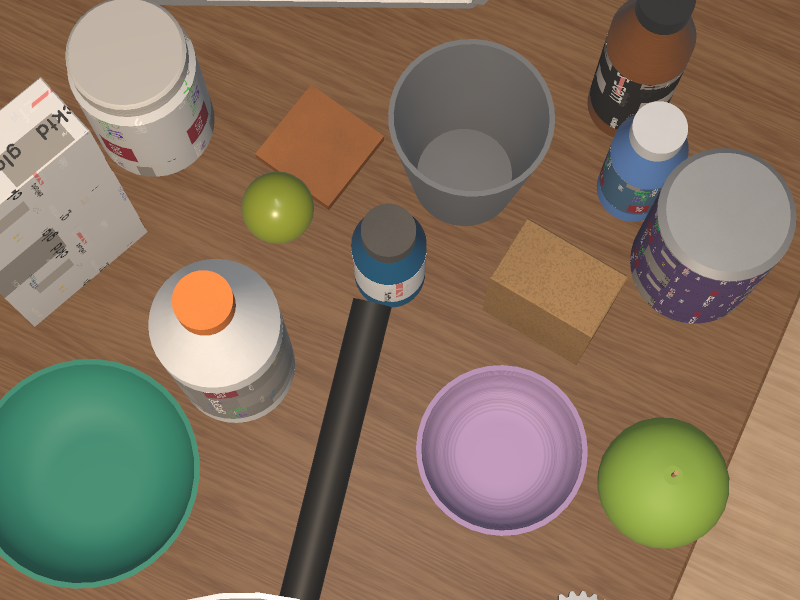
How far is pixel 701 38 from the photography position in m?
0.963

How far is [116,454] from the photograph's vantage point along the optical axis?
0.898m

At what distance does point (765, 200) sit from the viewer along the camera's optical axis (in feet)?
2.700

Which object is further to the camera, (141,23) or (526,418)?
(526,418)

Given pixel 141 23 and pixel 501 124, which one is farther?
pixel 501 124

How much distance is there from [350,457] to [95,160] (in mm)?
210

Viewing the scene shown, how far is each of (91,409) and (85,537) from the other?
74 millimetres

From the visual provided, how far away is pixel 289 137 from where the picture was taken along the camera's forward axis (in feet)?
3.083

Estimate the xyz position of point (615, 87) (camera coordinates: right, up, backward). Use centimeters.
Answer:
(12.2, 12.1, -88.0)

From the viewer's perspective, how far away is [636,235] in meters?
0.919

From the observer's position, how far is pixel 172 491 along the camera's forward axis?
886 mm

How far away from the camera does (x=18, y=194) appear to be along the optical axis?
0.757 metres

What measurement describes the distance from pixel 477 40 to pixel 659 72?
101mm

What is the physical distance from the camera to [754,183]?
0.825 meters

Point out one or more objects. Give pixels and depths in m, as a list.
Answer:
- cup (470, 127): 0.942 m
- bowl (92, 473): 0.895 m

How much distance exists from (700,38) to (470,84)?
16.6 centimetres

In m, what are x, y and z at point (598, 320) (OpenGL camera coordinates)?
(0.108, -0.011, -0.840)

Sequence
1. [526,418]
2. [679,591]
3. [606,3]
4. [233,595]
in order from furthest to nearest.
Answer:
[679,591]
[606,3]
[526,418]
[233,595]
